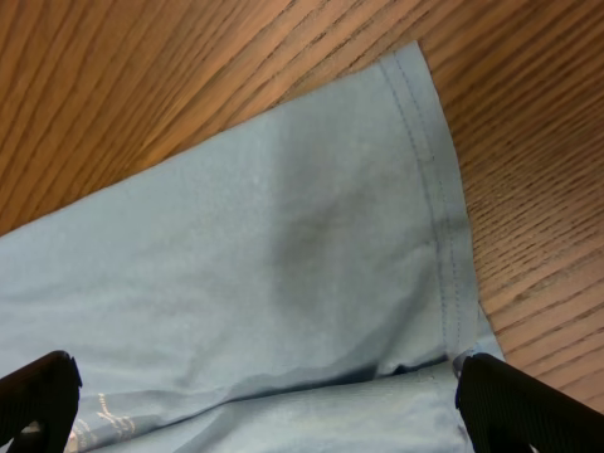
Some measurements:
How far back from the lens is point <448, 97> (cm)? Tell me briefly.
The distance between the lens and point <448, 97> is 16.8 centimeters.
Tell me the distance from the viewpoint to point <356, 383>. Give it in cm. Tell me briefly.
Relative to the camera, point <356, 383> sits at a depth of 23.5 centimeters.
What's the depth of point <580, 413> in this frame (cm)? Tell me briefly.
Measured from the camera, point <580, 413> is 6.8 centimeters away.
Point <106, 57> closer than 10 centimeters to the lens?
no
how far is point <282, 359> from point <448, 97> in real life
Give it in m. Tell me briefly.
As the crow flies, point <448, 97> to point <282, 359> is 0.163 meters.
